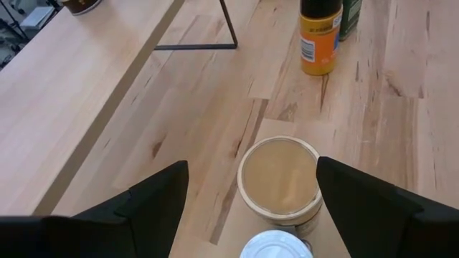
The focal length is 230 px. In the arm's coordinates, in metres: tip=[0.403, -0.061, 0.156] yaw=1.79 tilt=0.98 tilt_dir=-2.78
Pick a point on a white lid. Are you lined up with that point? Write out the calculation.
White lid: at (275, 244)
Where the gripper would land if lowered vertically: (263, 203)
Offset right in the picture ~ 0.004 m
Offset up in the picture ~ -0.023 m
Picture right, in the arm's axes = (cos(yaw), sin(yaw)) = (cos(1.79), sin(1.79)) = (-0.217, 0.976)
Picture up, in the arm's axes = (-sin(yaw), cos(yaw)) = (-0.976, -0.217)
Move = offset right * picture right + offset up * picture up = 0.004 * (-0.217, 0.976) + (-0.023) * (-0.976, -0.217) = (0.022, 0.009) m
Target = tip + move = (0.403, -0.061) + (0.022, 0.009) = (0.425, -0.052) m
Distance to move = sqrt(0.022**2 + 0.009**2) = 0.024 m
Lined up (within 0.02 m)? 0.024 >= 0.02, so no
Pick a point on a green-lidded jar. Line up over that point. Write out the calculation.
Green-lidded jar: at (354, 11)
Where the gripper would land if lowered vertically: (263, 203)
Offset right in the picture ~ 0.142 m
Offset up in the picture ~ 0.268 m
Picture right, in the arm's axes = (cos(yaw), sin(yaw)) = (cos(1.79), sin(1.79)) = (-0.217, 0.976)
Picture up, in the arm's axes = (-sin(yaw), cos(yaw)) = (-0.976, -0.217)
Move = offset right * picture right + offset up * picture up = 0.142 * (-0.217, 0.976) + 0.268 * (-0.976, -0.217) = (-0.292, 0.080) m
Target = tip + move = (0.403, -0.061) + (-0.292, 0.080) = (0.111, 0.019) m
Distance to move = sqrt((-0.292)**2 + 0.080**2) = 0.303 m
Already lined up (within 0.02 m)? 0.303 >= 0.02, so no
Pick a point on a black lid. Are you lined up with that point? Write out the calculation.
Black lid: at (319, 11)
Where the gripper would land if lowered vertically: (263, 203)
Offset right in the picture ~ 0.077 m
Offset up in the picture ~ 0.202 m
Picture right, in the arm's axes = (cos(yaw), sin(yaw)) = (cos(1.79), sin(1.79)) = (-0.217, 0.976)
Picture up, in the arm's axes = (-sin(yaw), cos(yaw)) = (-0.976, -0.217)
Move = offset right * picture right + offset up * picture up = 0.077 * (-0.217, 0.976) + 0.202 * (-0.976, -0.217) = (-0.214, 0.031) m
Target = tip + move = (0.403, -0.061) + (-0.214, 0.031) = (0.189, -0.030) m
Distance to move = sqrt((-0.214)**2 + 0.031**2) = 0.216 m
Lined up (within 0.02 m)? 0.216 >= 0.02, so no
